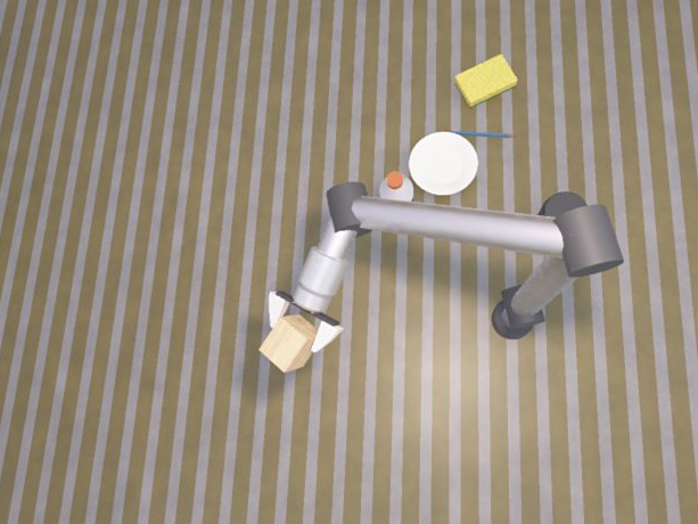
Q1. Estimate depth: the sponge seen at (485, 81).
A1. about 1.30m

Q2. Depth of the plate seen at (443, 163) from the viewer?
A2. about 1.29m

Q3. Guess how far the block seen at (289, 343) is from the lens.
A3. about 0.89m

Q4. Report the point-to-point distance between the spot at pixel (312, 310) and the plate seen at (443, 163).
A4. about 0.55m

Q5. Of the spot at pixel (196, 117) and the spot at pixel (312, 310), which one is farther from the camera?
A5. the spot at pixel (196, 117)

